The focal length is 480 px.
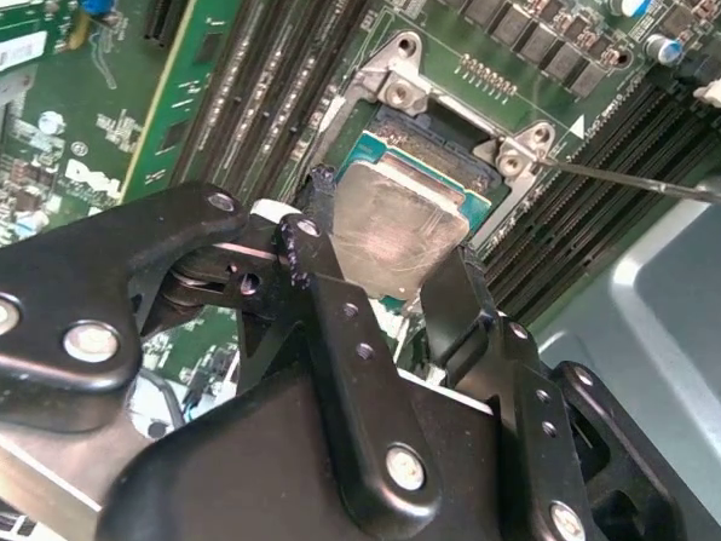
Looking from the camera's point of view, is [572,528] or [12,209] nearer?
[572,528]

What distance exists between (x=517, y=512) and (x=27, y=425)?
0.213 feet

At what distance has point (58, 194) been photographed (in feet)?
0.59

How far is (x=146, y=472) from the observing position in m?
0.05

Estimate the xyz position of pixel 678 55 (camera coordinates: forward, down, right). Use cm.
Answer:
(14.4, -6.5, 9.7)

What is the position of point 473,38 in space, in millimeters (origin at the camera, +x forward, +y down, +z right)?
(147, -72, 35)

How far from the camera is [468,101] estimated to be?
0.16 meters

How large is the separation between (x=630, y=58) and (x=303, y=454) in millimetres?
158

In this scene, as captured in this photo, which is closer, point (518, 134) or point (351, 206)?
point (351, 206)

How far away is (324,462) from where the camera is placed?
0.06 m

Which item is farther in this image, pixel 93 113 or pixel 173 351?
pixel 173 351

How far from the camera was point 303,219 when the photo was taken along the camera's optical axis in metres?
0.11

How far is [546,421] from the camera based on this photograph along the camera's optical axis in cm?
8.7

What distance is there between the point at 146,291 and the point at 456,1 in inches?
4.65

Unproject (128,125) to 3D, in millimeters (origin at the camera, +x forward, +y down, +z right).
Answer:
(165, -51, -81)

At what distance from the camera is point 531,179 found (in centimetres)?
17.3

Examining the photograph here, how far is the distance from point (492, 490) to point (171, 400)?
0.596 ft

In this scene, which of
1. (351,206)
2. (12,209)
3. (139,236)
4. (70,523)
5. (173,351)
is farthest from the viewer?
(173,351)

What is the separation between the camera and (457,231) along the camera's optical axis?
14.5 cm

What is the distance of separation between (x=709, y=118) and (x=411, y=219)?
0.340 ft

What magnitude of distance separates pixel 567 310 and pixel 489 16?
127 millimetres

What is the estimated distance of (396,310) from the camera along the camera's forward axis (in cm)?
17.0

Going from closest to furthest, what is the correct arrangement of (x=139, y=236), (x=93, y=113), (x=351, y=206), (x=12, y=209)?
(x=139, y=236), (x=351, y=206), (x=93, y=113), (x=12, y=209)
